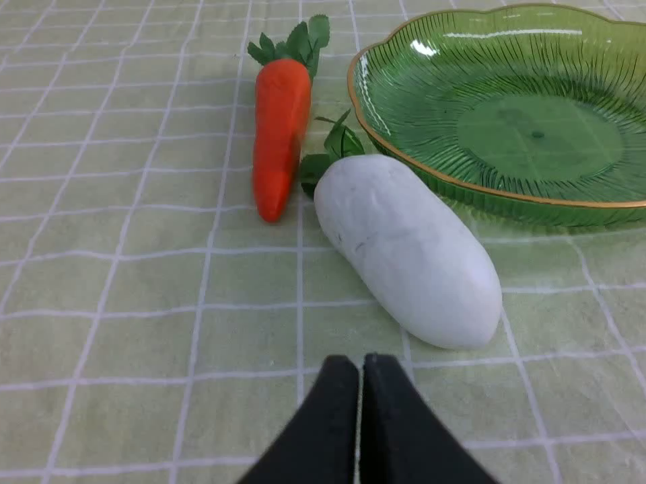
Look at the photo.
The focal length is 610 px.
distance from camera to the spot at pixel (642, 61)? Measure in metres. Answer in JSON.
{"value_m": 0.419}
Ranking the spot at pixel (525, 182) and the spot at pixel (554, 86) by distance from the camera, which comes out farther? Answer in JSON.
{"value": "spot at pixel (554, 86)"}
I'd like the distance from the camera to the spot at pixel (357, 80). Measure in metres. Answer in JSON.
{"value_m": 0.387}
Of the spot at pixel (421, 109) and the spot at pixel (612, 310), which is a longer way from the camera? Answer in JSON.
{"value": "spot at pixel (421, 109)"}
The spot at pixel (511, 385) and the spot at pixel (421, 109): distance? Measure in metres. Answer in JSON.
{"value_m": 0.221}
